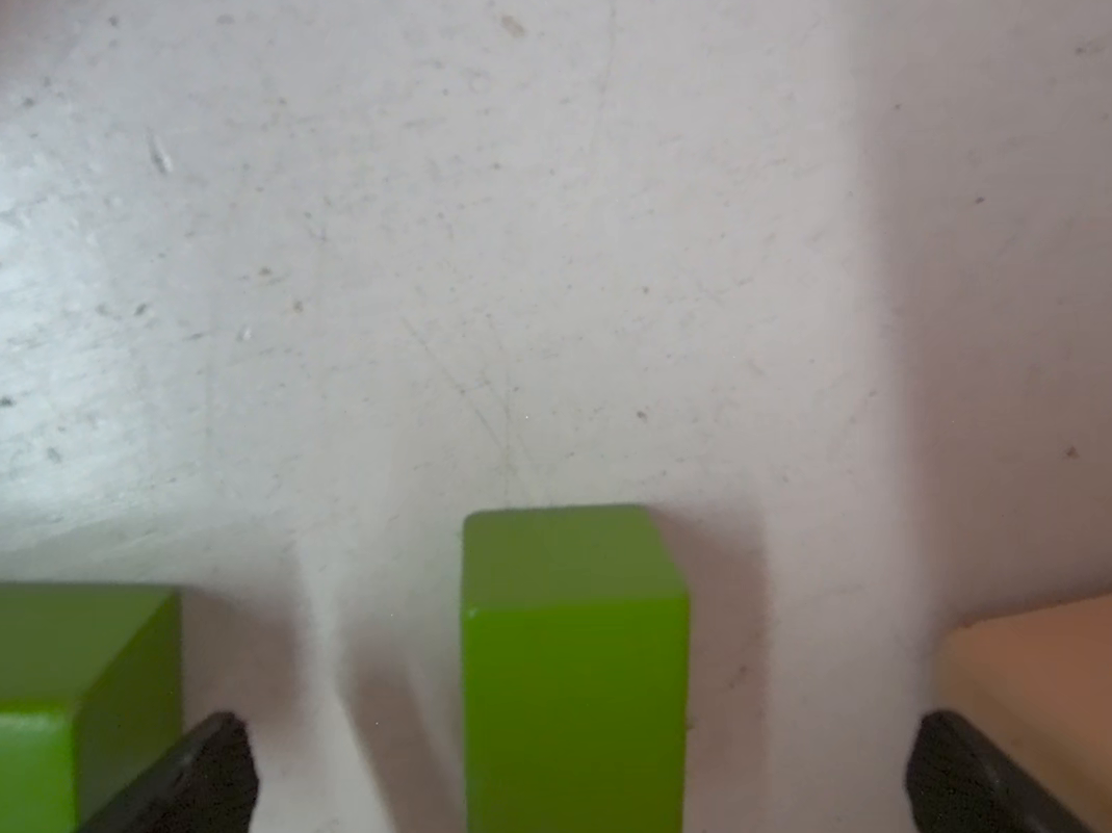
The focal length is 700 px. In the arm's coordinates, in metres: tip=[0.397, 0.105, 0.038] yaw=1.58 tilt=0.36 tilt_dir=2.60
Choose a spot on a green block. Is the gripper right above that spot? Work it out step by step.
Green block: at (572, 703)
Going straight down, the gripper lands at: (595, 752)
Error right in the picture ≈ -0.004 m
Error up in the picture ≈ 0.008 m
Picture right, in the arm's axes = (cos(yaw), sin(yaw)) = (cos(1.58), sin(1.58)) = (-0.009, 1.000)
Picture up, in the arm's axes = (-sin(yaw), cos(yaw)) = (-1.000, -0.009)
Move = error right × picture right + error up × picture up = -0.004 × (-0.009, 1.000) + 0.008 × (-1.000, -0.009) = (-0.008, -0.004) m
Target = tip + move = (0.397, 0.105) + (-0.008, -0.004) = (0.389, 0.101) m
Distance to move = √((-0.008)² + (-0.004)²) = 0.009 m
Lined up (within 0.02 m)? 0.009 < 0.02, so yes
